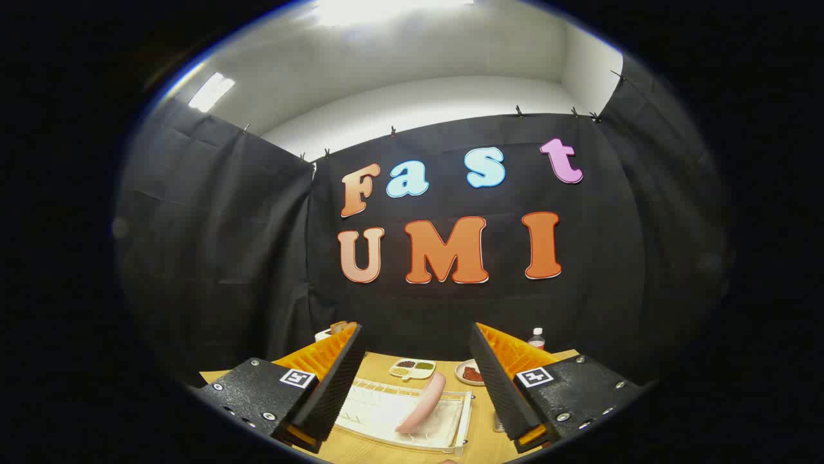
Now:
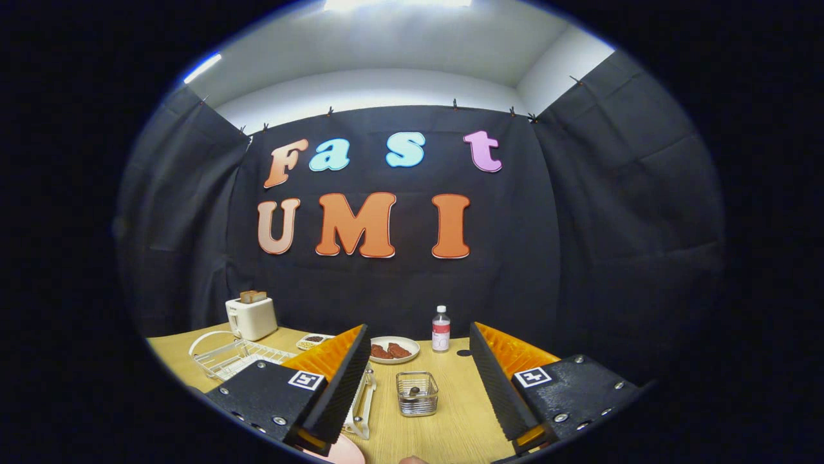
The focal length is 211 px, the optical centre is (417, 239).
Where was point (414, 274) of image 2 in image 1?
[509, 299]
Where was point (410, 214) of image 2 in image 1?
[501, 237]
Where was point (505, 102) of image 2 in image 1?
[561, 101]
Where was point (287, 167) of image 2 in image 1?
[363, 195]
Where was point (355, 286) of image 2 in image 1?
[449, 312]
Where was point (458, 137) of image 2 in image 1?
[534, 148]
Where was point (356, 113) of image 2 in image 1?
[423, 130]
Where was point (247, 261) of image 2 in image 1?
[329, 288]
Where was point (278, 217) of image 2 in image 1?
[362, 247]
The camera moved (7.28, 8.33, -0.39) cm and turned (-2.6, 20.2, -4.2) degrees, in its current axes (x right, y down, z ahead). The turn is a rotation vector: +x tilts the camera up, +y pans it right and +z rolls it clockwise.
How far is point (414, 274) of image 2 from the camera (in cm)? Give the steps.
In image 1: (509, 299)
Lens distortion: too large to triangulate
Depth by eye ≈ 80.5 cm
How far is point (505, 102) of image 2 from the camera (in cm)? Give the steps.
In image 1: (561, 101)
Lens distortion: too large to triangulate
Depth by eye ≈ 115.2 cm
